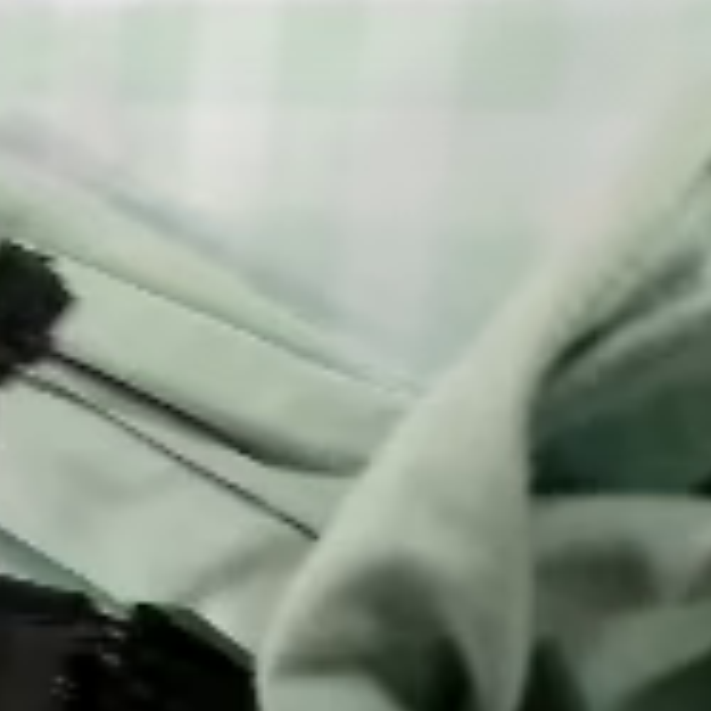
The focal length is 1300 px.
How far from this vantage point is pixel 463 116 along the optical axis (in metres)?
0.478

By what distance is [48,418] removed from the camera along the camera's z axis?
51.4cm

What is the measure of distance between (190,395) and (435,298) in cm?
9.8

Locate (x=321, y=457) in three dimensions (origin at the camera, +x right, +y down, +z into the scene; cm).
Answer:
(-1.2, 3.6, 46.2)

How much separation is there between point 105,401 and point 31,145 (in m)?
0.140

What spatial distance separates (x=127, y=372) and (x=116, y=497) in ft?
0.158

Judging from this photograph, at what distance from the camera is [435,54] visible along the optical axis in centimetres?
48.7

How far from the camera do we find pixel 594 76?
455 mm

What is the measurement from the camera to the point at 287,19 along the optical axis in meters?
0.520

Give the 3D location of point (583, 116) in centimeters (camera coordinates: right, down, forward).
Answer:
(7.7, -8.0, 45.5)

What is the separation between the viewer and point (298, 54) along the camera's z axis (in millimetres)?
516

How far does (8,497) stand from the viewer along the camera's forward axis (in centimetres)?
51.6

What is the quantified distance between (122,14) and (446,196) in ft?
0.578

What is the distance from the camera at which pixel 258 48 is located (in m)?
0.526

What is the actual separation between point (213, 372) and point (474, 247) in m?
0.107

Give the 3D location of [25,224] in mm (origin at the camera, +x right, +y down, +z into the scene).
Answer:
(-140, -55, 562)

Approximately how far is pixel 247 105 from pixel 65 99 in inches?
3.77

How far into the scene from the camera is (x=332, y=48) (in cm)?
50.9
